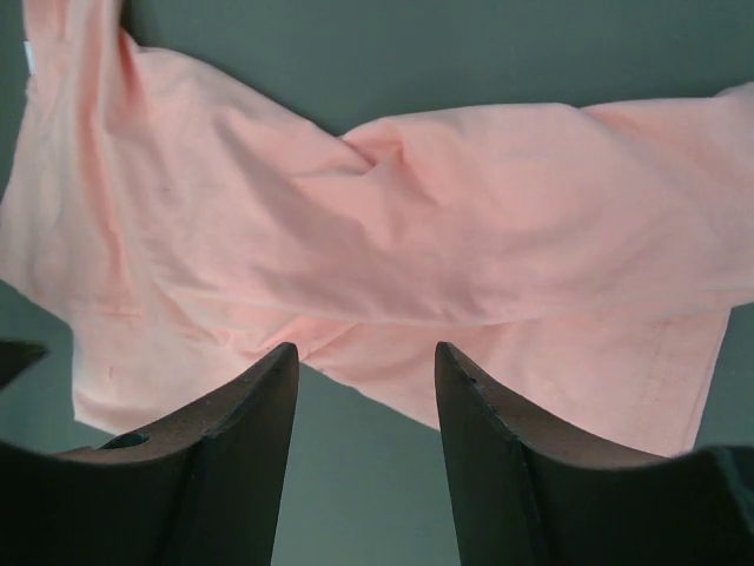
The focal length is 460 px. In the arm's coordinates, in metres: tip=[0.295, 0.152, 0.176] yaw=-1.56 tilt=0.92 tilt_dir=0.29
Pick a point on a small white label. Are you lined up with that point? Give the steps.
Small white label: at (27, 44)
Where the gripper would land if it went straight down: (443, 322)
Gap right in the image: about -0.362 m
Gap up in the image: about 0.227 m
Image right, in the arm's axes = (cos(yaw), sin(yaw)) = (cos(-1.56), sin(-1.56)) = (0.011, -1.000)
Image up, in the arm's axes = (-sin(yaw), cos(yaw)) = (1.000, 0.011)
Move = gap right * image right + gap up * image up = -0.362 * (0.011, -1.000) + 0.227 * (1.000, 0.011) = (0.223, 0.364) m
New position = tip + move = (0.295, 0.152) + (0.223, 0.364) = (0.518, 0.516) m
Length of the move = sqrt(0.223^2 + 0.364^2) = 0.427 m
Lined up (within 0.02 m)? 0.427 >= 0.02, so no
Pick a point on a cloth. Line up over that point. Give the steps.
Cloth: at (184, 218)
Where the gripper would land if it went straight down: (443, 322)
Gap right in the image: about -0.182 m
Gap up in the image: about 0.067 m
Image right, in the arm's axes = (cos(yaw), sin(yaw)) = (cos(-1.56), sin(-1.56)) = (0.011, -1.000)
Image up, in the arm's axes = (-sin(yaw), cos(yaw)) = (1.000, 0.011)
Move = gap right * image right + gap up * image up = -0.182 * (0.011, -1.000) + 0.067 * (1.000, 0.011) = (0.065, 0.183) m
New position = tip + move = (0.295, 0.152) + (0.065, 0.183) = (0.360, 0.335) m
Length of the move = sqrt(0.065^2 + 0.183^2) = 0.194 m
Already lined up (within 0.02 m)? 0.194 >= 0.02, so no
